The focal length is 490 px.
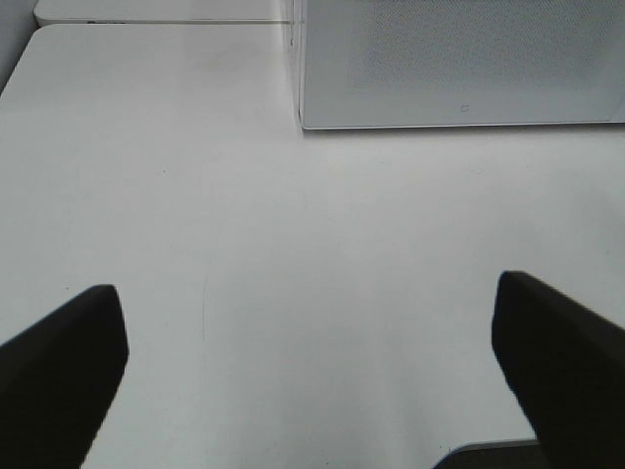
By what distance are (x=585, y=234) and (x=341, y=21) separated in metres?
0.304

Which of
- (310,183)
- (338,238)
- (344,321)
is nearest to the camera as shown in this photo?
(344,321)

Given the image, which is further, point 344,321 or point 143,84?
point 143,84

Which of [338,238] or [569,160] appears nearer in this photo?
[338,238]

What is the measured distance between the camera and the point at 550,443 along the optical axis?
103 mm

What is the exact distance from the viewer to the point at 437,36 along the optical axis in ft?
1.488

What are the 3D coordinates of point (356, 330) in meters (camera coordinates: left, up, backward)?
(-0.036, -0.078, -0.399)

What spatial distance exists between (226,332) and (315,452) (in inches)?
4.41

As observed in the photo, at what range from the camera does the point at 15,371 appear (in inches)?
3.19

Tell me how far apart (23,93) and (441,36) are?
1.566ft

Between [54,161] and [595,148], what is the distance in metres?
0.582

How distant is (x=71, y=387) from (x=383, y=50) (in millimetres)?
432

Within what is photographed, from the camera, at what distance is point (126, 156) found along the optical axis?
1.683ft

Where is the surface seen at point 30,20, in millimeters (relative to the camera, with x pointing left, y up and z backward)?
(391, 297, -668)

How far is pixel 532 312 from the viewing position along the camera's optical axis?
4.17 inches

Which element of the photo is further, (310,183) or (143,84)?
(143,84)

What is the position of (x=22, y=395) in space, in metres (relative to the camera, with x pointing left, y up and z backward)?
(0.047, -0.026, -0.081)

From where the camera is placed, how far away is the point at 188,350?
1.260ft

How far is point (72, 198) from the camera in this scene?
0.475 m

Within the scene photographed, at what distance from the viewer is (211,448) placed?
34.2 cm

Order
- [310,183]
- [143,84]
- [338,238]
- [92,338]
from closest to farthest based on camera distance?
[92,338]
[338,238]
[310,183]
[143,84]

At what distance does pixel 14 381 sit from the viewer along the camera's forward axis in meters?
0.079

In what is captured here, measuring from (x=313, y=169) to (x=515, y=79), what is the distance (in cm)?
22.7
